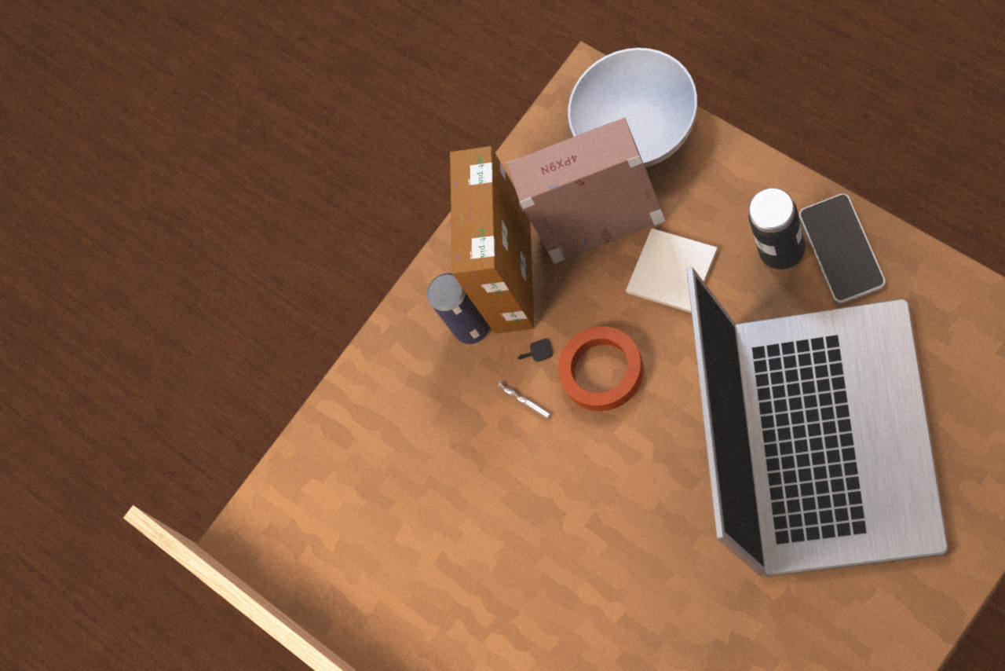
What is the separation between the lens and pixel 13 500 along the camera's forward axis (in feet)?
11.224

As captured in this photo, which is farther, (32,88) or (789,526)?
(32,88)

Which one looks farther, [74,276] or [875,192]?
[74,276]

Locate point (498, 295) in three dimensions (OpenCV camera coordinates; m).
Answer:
(-0.005, -0.051, 2.314)

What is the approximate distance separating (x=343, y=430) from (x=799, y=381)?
2.029 ft

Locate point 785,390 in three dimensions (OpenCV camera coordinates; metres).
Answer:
(0.362, 0.071, 2.298)

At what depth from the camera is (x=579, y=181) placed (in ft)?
7.437

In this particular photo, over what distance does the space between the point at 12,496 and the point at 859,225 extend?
1.819 m

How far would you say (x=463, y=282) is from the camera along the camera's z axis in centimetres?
227.0

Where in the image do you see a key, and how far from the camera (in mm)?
(539, 350), 2410 mm

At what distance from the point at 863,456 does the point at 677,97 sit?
572 mm

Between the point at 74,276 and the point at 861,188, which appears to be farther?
the point at 74,276

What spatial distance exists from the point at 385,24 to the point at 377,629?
5.285 feet

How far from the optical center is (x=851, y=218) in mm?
2362

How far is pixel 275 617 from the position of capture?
2.192m

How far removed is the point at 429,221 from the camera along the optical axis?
134.30 inches

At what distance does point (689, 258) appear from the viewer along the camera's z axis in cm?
239.7

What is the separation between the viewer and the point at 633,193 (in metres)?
2.336

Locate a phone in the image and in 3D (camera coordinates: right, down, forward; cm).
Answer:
(842, 248), at (44.4, -11.4, 235.0)
